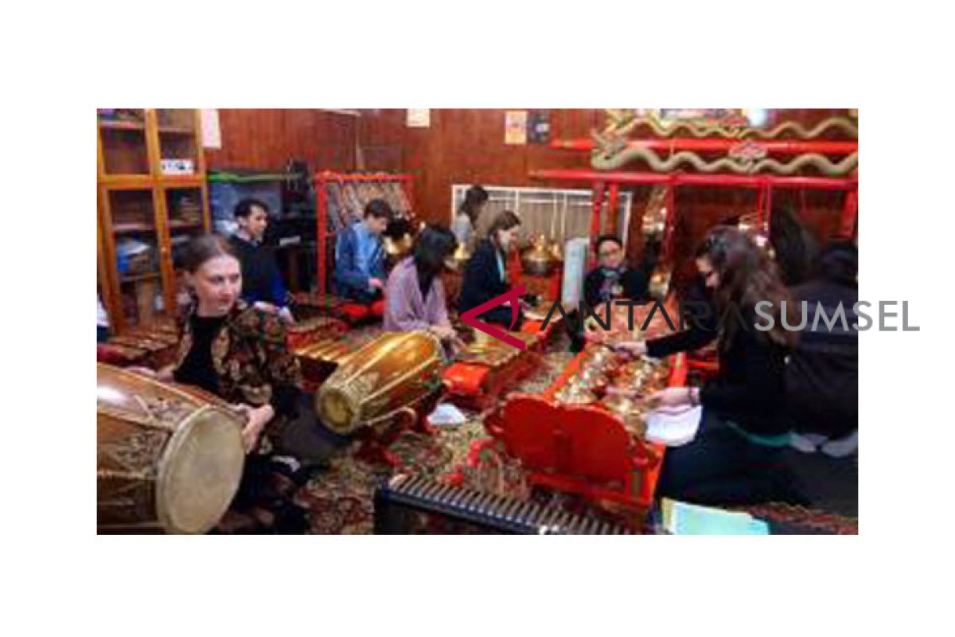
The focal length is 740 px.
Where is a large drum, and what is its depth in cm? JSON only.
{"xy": [163, 455], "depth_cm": 196.9}
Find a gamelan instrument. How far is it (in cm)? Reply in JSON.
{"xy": [472, 513], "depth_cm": 217.5}
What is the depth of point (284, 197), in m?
3.322
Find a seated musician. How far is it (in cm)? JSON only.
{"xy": [235, 355], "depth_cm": 234.8}
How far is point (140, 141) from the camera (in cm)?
312.0
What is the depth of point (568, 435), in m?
2.427
